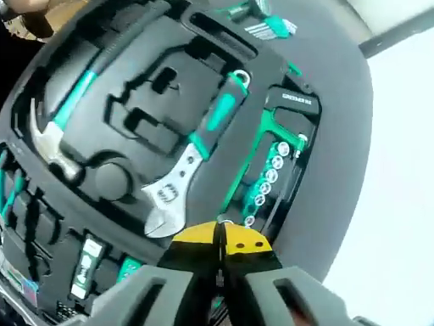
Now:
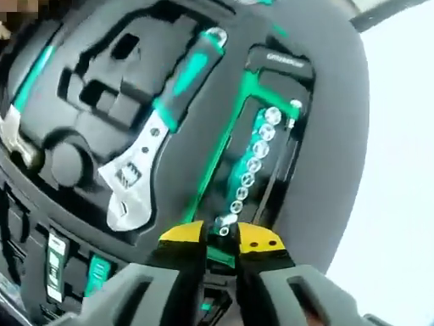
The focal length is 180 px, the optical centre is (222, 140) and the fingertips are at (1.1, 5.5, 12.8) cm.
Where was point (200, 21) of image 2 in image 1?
[228, 61]
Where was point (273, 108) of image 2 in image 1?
[283, 142]
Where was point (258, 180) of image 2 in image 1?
[268, 200]
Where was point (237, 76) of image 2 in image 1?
[257, 115]
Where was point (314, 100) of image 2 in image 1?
[319, 133]
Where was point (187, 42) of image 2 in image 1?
[218, 83]
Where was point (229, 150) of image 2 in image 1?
[247, 176]
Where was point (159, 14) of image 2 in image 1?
[193, 51]
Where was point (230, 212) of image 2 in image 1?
[244, 224]
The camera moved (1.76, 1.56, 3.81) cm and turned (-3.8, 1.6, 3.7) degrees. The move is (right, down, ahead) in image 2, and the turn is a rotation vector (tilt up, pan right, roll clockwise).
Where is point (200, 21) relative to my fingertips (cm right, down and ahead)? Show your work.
Same point in image 1: (228, 61)
Lens distortion: too large to triangulate
Depth by eye ~ 15.9 cm
Right of the camera ~ -2.4 cm
Down from the camera ~ -12.5 cm
From the fingertips = (right, down, depth) - fingertips = (-2.4, -12.5, 15.9) - (1.1, 5.5, 12.8) = (-3.5, -18.0, 3.1) cm
Is that point where the fingertips would close? no
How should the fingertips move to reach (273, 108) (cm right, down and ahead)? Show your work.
Same point in image 1: (283, 142)
Lens distortion: too large to triangulate
Depth by eye ~ 16.4 cm
Right of the camera ~ 4.8 cm
Down from the camera ~ -3.0 cm
From the fingertips = (right, down, depth) - fingertips = (4.8, -3.0, 16.4) - (1.1, 5.5, 12.8) = (3.7, -8.5, 3.6) cm
Is that point where the fingertips would close? no
